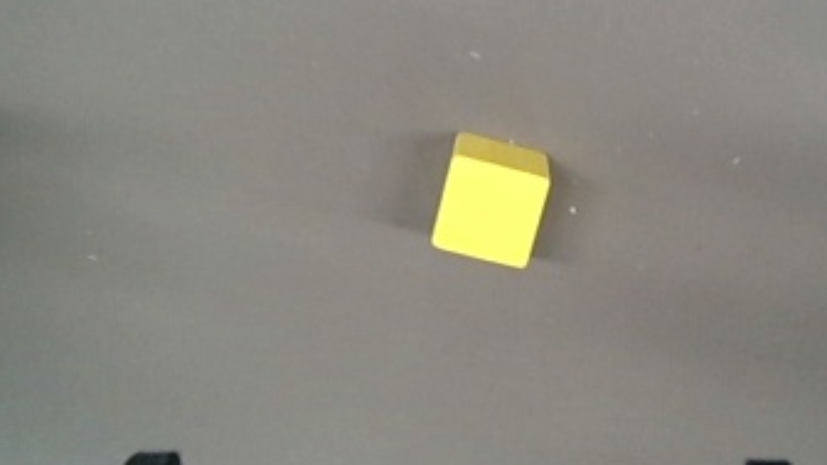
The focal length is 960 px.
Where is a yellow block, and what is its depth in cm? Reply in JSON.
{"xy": [491, 200], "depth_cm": 47.5}
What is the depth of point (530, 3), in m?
0.501
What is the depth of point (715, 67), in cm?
50.8
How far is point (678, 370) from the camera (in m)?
0.552
